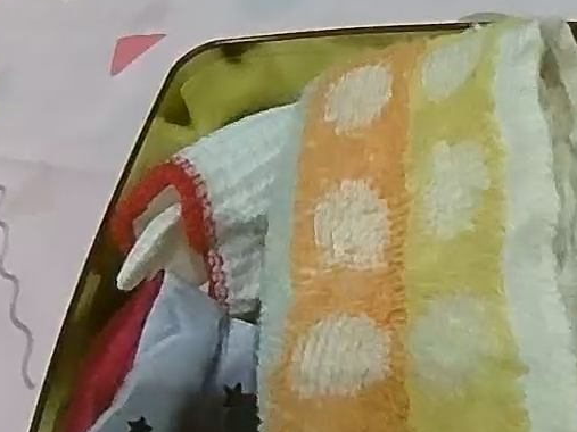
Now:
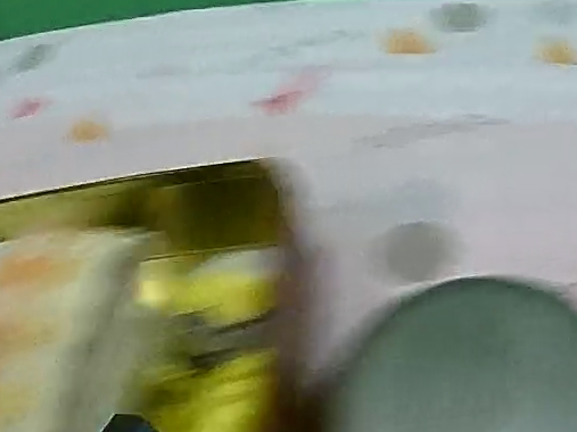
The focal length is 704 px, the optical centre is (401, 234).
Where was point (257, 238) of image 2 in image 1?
out of view
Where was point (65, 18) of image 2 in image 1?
out of view
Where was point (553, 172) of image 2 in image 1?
out of view
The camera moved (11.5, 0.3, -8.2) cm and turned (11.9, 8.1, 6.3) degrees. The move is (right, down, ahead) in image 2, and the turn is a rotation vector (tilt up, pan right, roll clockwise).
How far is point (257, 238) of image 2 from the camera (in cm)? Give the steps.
In image 1: out of view, so can't triangulate
Depth by eye ≈ 26.0 cm
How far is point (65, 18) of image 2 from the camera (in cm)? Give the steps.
In image 1: out of view, so can't triangulate
Depth by eye ≈ 48.0 cm
